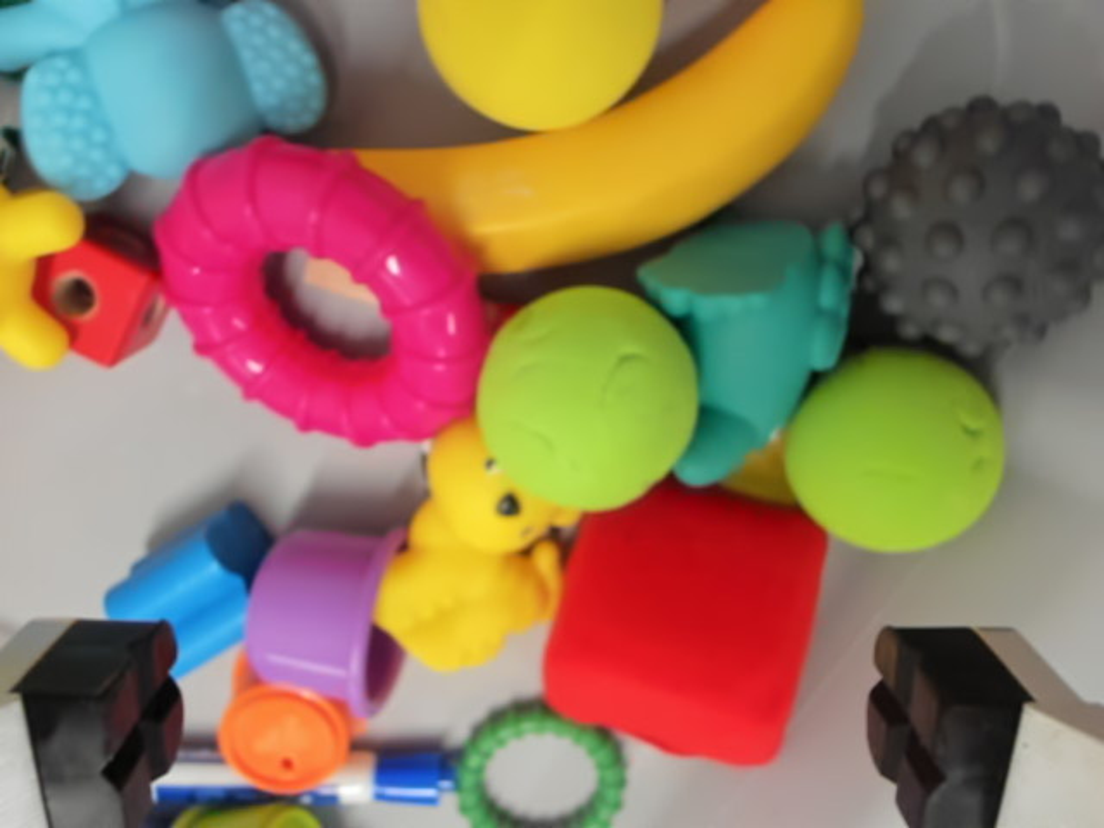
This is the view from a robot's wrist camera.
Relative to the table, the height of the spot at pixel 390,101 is 0.0 centimeters.
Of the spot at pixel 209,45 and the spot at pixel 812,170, the spot at pixel 812,170 is lower.
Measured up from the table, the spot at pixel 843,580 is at 1.5 centimeters.
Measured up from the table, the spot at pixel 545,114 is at 4.0 centimeters.
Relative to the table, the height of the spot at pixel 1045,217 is 6.4 centimeters.
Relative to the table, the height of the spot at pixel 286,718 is 3.3 centimeters.
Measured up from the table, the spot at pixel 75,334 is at 3.4 centimeters.
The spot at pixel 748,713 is 6.3 centimeters above the table.
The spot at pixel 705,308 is 5.4 centimeters above the table.
